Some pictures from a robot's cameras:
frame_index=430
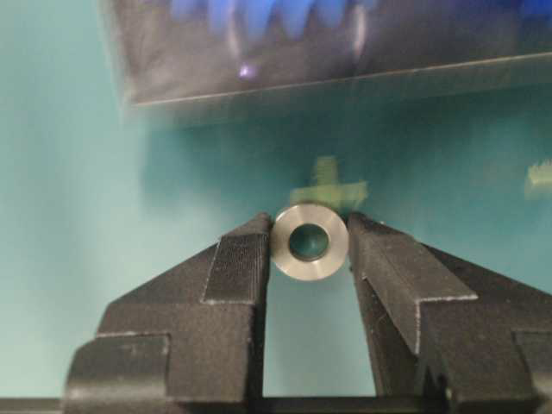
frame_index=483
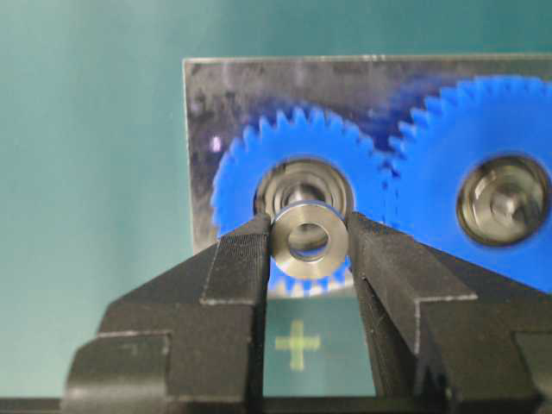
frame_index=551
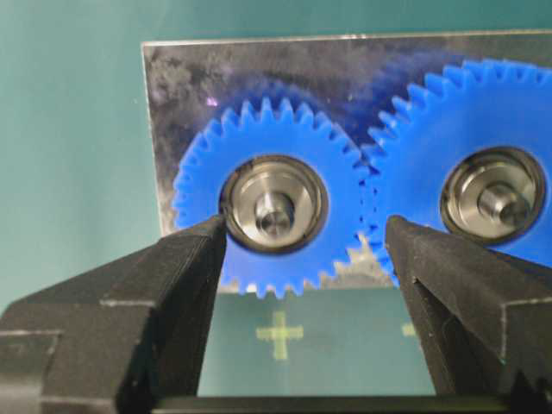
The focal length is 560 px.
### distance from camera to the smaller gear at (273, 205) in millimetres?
Approximately 168 mm

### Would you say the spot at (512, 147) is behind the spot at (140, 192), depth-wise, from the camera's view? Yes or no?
No

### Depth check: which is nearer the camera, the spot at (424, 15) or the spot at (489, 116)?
The spot at (489, 116)

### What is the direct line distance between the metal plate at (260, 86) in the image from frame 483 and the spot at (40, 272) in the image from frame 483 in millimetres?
Approximately 140 mm

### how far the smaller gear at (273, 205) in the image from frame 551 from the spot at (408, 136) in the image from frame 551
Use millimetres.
Approximately 47 mm

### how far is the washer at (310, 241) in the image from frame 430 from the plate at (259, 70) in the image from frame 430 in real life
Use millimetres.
Approximately 63 mm

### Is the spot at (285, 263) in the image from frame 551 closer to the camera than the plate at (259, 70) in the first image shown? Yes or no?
No

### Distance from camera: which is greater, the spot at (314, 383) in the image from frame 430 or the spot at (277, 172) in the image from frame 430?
The spot at (314, 383) in the image from frame 430

